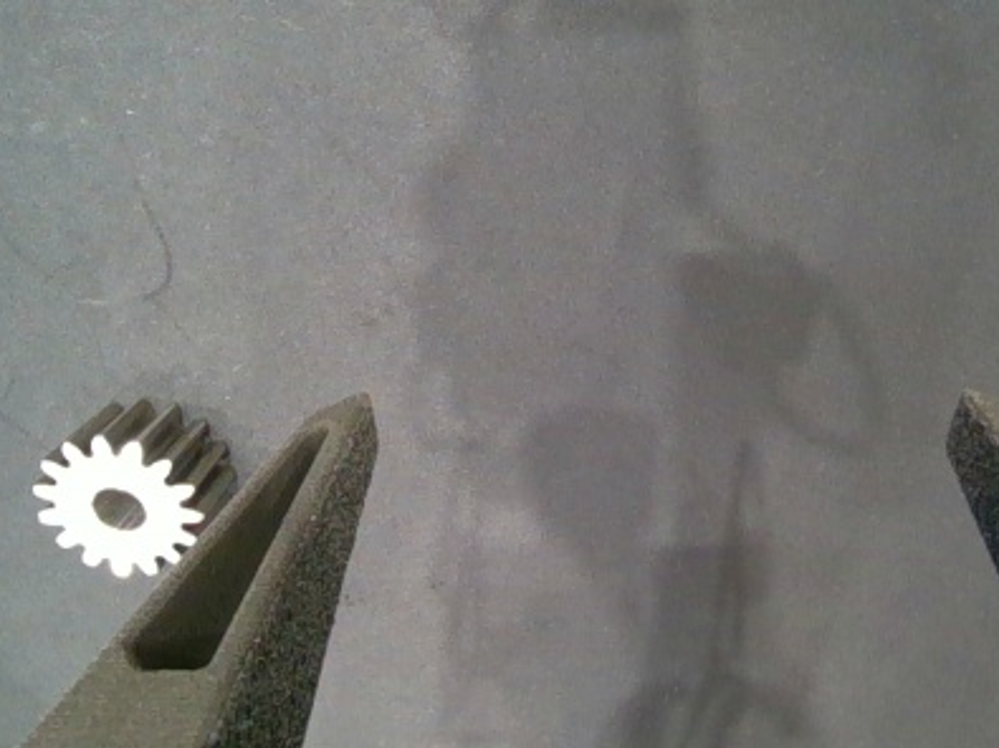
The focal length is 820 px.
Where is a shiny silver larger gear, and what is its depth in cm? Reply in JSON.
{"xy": [135, 483], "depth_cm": 24.8}
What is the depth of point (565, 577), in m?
0.31
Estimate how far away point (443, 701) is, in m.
0.33
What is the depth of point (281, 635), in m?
0.09
